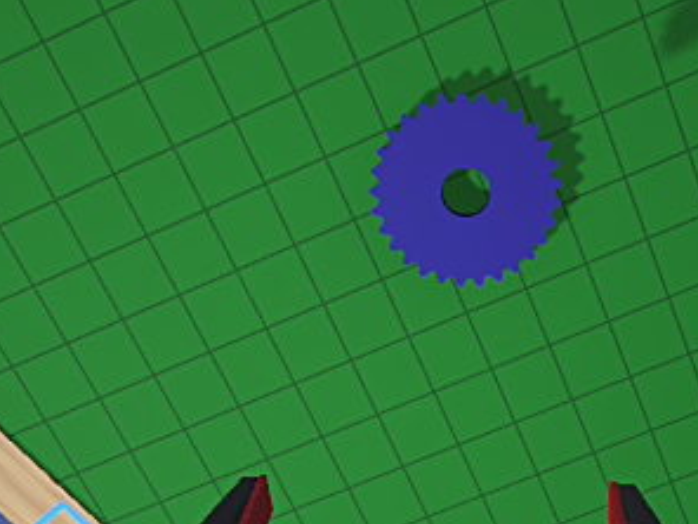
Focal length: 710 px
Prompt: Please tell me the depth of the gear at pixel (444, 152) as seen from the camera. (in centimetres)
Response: 21.6 centimetres

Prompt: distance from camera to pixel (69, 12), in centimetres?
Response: 23.9 centimetres

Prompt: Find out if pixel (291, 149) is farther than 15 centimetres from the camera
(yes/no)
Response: yes

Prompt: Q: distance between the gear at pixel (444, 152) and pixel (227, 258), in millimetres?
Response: 80 millimetres

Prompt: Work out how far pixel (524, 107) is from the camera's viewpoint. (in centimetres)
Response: 21.8 centimetres

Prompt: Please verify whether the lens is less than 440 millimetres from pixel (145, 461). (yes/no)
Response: yes

